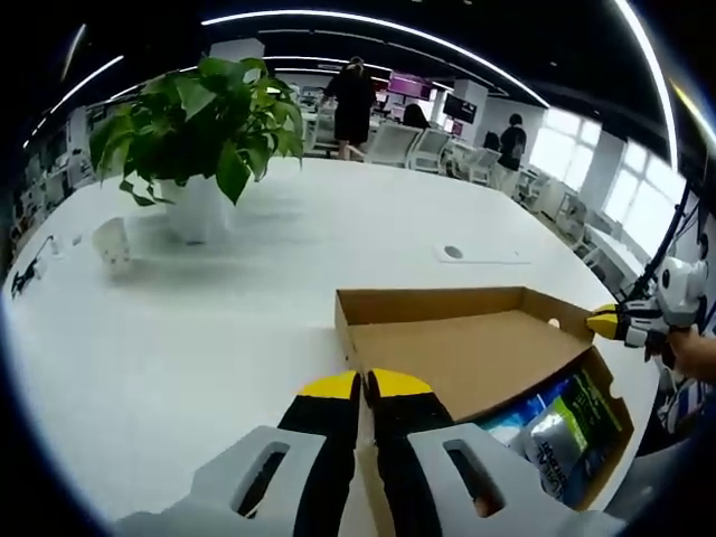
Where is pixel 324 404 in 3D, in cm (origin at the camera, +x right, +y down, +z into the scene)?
(-1.6, 5.2, 7.7)

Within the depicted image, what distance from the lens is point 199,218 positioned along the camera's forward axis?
0.302 m

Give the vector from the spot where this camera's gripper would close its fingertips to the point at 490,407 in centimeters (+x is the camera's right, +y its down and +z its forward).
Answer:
(8.8, 4.7, 0.1)

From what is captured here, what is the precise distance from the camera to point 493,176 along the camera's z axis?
306.1 centimetres

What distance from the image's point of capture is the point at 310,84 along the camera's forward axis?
4745 millimetres

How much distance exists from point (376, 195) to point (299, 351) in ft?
1.566

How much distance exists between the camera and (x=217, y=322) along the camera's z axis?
233 mm

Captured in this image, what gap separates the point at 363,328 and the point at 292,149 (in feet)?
1.018

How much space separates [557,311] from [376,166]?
31.12 inches

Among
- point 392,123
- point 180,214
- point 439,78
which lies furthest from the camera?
point 439,78

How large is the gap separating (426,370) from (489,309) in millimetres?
182

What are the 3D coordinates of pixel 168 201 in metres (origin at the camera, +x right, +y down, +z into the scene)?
(-0.281, -0.091, 0.238)

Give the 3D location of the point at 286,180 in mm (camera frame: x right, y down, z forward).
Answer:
(-219, -235, 595)

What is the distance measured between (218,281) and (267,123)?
25.1cm

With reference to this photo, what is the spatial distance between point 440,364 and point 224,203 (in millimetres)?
371

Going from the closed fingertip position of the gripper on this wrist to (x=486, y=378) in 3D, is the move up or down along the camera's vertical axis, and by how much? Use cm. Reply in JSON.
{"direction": "down", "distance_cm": 4.0}

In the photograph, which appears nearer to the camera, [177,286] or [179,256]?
[177,286]

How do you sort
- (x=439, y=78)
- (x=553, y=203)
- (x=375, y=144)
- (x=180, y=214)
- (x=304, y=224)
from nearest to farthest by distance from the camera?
1. (x=180, y=214)
2. (x=304, y=224)
3. (x=375, y=144)
4. (x=553, y=203)
5. (x=439, y=78)

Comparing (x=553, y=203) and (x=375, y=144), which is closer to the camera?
(x=375, y=144)

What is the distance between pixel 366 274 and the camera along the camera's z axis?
1.152 ft

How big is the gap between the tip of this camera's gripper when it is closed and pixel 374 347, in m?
0.089

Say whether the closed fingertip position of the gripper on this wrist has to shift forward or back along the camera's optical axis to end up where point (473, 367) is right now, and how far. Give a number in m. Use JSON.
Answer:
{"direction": "forward", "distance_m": 0.050}

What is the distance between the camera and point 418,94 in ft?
8.586

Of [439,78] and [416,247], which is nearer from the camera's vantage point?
[416,247]

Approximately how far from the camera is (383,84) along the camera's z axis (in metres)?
4.582

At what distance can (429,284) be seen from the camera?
0.360 metres

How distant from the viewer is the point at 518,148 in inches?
99.88
